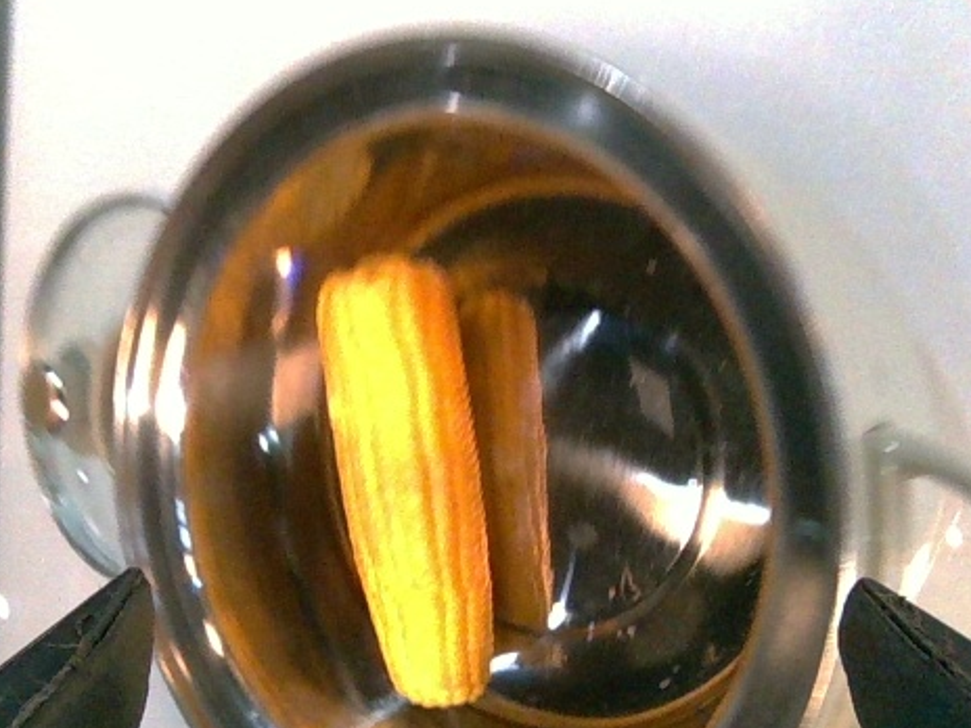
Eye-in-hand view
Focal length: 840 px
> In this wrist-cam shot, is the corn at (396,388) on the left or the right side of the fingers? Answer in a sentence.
In the photo, the corn at (396,388) is found to the left of the gripper.
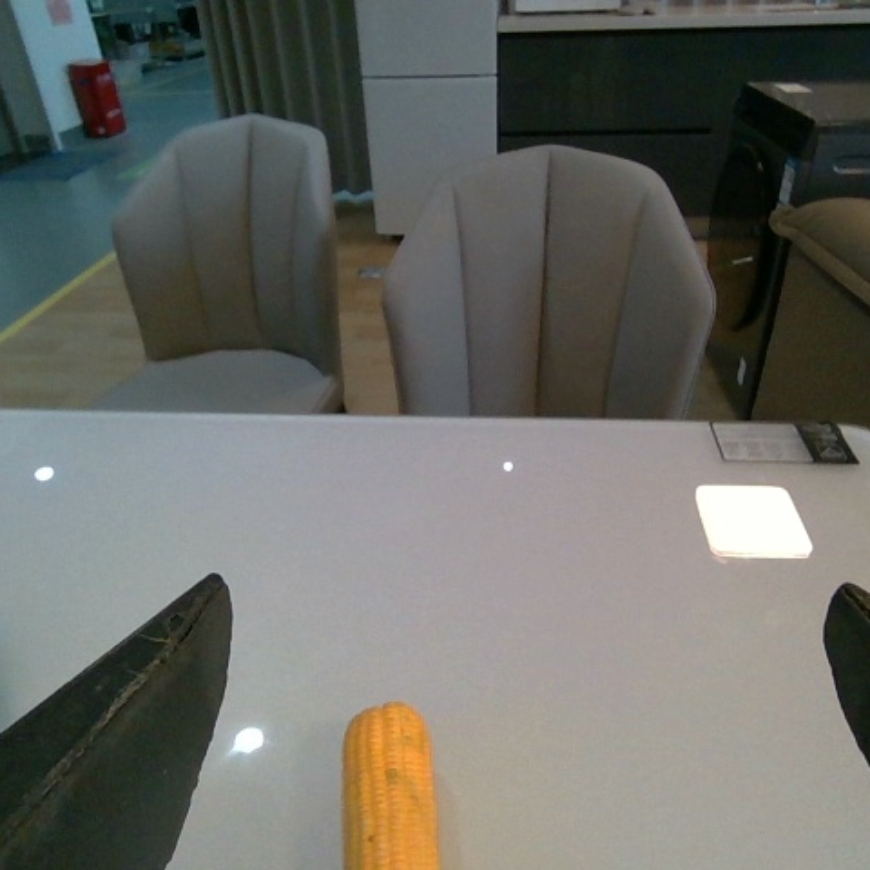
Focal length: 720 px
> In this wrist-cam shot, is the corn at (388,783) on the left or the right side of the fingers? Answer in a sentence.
In the photo, the corn at (388,783) is found to the left of the gripper.
